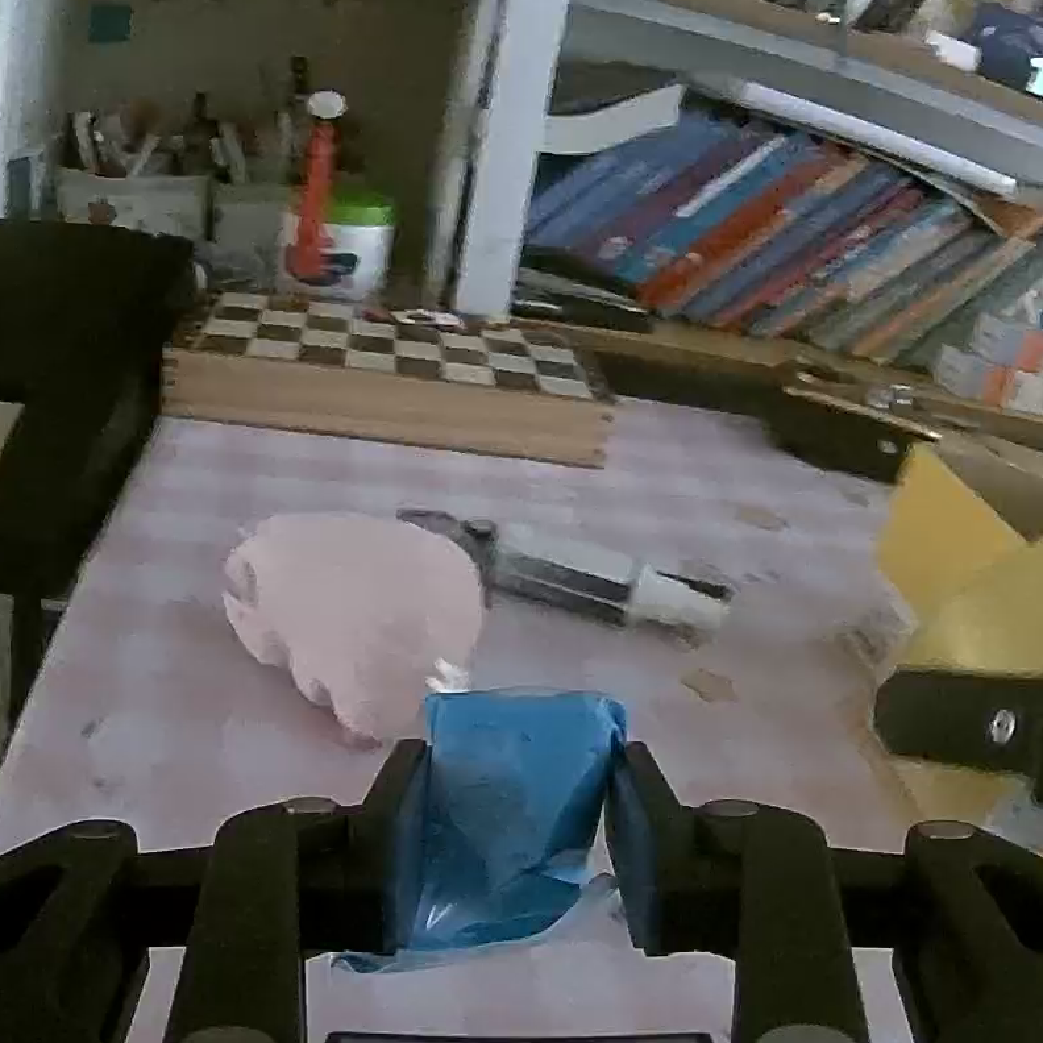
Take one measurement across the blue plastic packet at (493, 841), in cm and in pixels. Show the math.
Physical size ≈ 3.9 cm
Edge pixels: (467, 948), (531, 691)
Size in pixels = √((531 - 467)² + (948 - 691)²) = 265 px
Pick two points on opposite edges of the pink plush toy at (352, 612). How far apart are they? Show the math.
Physical size ≈ 7.8 cm
Edge pixels: (294, 683), (422, 528)
Size in pixels = √((422 - 294)² + (683 - 528)²) = 201 px
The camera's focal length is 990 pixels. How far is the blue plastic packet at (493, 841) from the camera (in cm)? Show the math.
Distance = focal length × physical size / size in pixels = 990 × 3.9 / 265 = 14.6 cm
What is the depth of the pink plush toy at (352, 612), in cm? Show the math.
Distance = focal length × physical size / size in pixels = 990 × 7.8 / 201 = 38.4 cm
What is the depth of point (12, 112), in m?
0.691
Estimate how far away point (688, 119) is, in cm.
75.1
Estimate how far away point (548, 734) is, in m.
0.141
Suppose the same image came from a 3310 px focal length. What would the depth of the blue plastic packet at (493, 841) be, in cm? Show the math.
Distance = focal length × physical size / size in pixels = 3310 × 3.9 / 265 = 48.7 cm
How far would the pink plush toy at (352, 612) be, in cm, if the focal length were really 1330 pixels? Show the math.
Distance = focal length × physical size / size in pixels = 1330 × 7.8 / 201 = 51.6 cm
